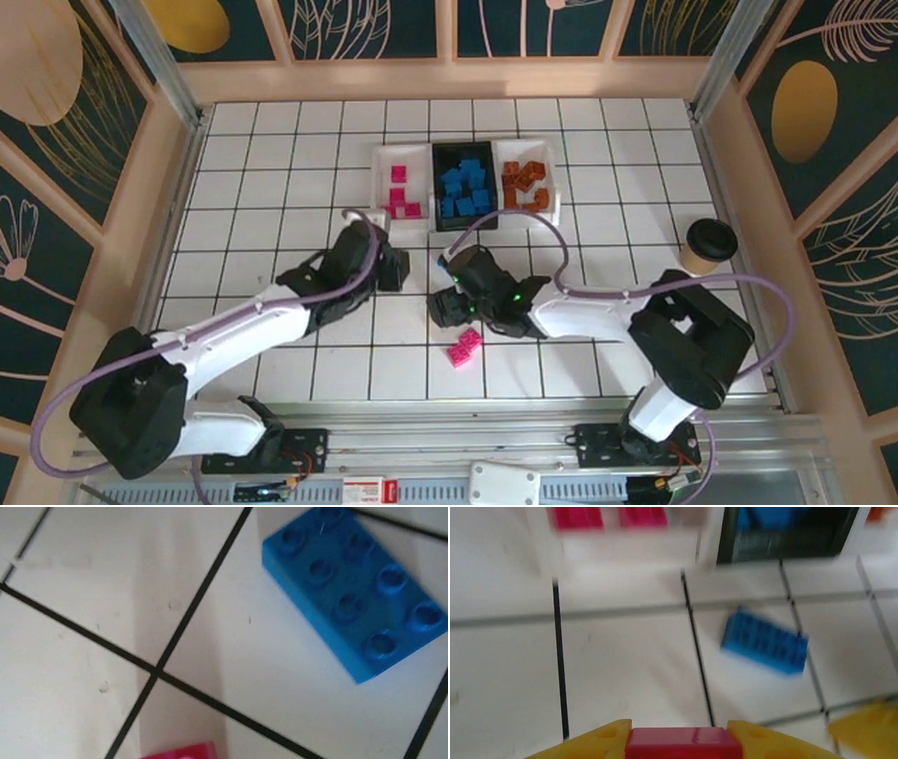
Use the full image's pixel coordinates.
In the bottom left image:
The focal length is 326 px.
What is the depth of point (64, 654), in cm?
15.4
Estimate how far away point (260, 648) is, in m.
0.13
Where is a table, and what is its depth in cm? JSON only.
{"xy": [44, 672], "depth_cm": 15.4}
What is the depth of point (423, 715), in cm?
11.7
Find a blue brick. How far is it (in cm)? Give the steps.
Position in the image: (353, 585)
Edges: (298, 517), (407, 655)
Apparent size = sqrt((407 - 298)^2 + (655 - 517)^2) = 176 px
Real size: about 6.3 cm
Depth = focal length * real size / apparent size = 326 * 6.3 / 176 = 11.7 cm
